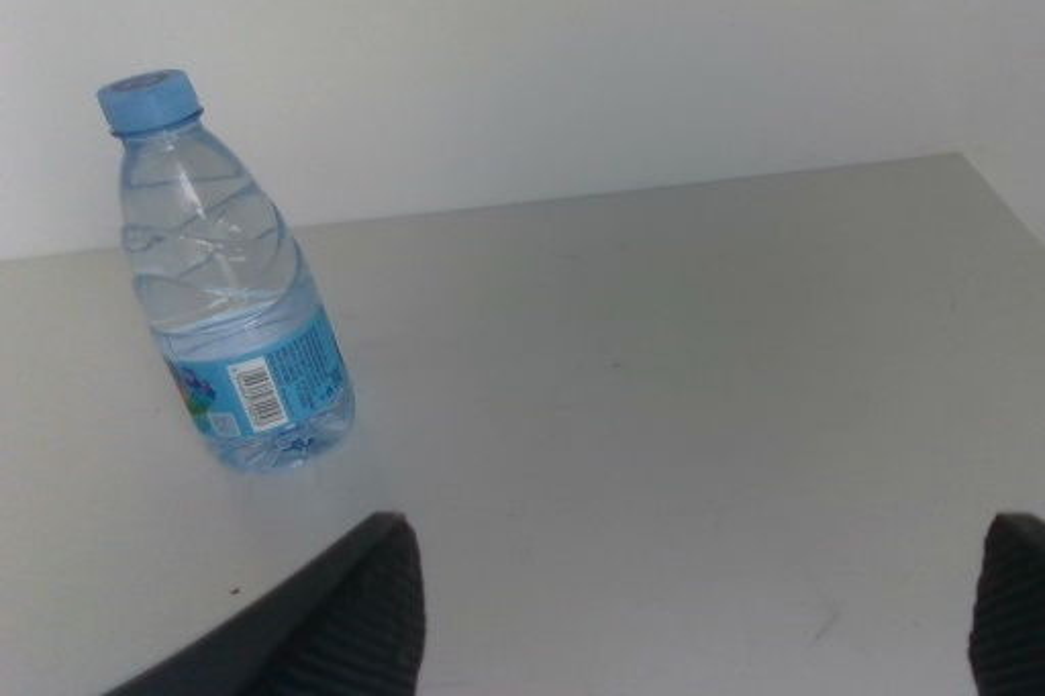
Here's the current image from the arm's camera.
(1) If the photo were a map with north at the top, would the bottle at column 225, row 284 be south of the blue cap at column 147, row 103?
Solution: Yes
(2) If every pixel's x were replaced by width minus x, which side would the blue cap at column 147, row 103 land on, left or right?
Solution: Right
